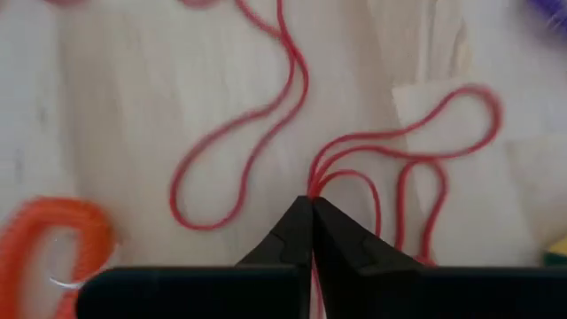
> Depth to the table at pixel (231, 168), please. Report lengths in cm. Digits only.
12.2
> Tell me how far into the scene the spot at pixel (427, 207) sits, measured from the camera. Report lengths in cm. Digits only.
12.5
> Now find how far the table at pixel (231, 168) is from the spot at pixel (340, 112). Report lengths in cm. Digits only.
5.4
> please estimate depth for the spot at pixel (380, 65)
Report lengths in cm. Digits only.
13.4
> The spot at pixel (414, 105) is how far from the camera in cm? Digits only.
13.2
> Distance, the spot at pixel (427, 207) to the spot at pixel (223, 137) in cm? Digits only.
9.4
